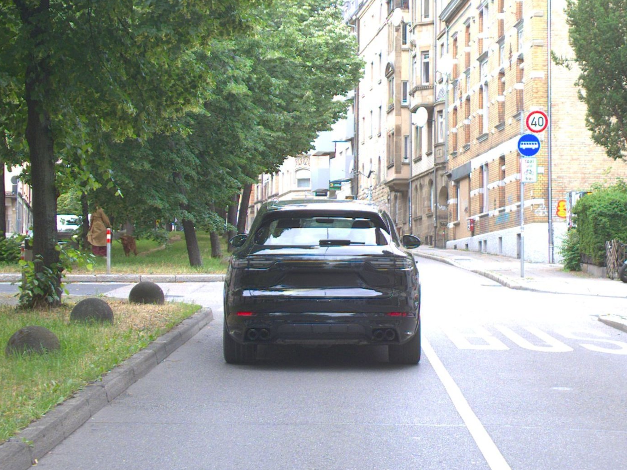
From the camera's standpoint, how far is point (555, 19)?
53.0 metres

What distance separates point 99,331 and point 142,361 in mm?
1779

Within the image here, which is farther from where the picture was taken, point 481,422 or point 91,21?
point 91,21

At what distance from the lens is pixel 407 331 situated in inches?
572

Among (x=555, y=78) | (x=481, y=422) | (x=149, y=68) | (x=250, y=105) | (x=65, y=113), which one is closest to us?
(x=481, y=422)

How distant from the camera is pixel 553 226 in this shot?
173 feet

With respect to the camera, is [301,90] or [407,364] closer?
[407,364]

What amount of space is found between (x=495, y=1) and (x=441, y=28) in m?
13.6

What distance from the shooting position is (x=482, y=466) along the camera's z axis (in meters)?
9.35

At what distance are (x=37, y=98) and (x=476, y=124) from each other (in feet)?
164

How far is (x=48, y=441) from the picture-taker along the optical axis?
31.6 feet

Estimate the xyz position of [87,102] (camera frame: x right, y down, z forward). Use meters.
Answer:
(-2.70, -1.58, 18.67)

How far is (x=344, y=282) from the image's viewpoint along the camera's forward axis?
47.5 feet

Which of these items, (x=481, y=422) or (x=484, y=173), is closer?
(x=481, y=422)

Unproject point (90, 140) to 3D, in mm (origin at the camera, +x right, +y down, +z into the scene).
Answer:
(-2840, -1193, 19861)

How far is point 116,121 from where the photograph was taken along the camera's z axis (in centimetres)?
2164

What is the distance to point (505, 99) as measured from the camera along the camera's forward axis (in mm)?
61272

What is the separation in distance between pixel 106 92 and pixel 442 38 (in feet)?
196

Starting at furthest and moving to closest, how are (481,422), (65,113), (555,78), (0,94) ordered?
(555,78), (65,113), (0,94), (481,422)

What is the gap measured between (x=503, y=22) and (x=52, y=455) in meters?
55.2

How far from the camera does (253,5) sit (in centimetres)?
1787

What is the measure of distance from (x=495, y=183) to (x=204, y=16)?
47492mm

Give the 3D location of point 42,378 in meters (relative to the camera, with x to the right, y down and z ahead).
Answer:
(-2.10, 1.10, 12.14)
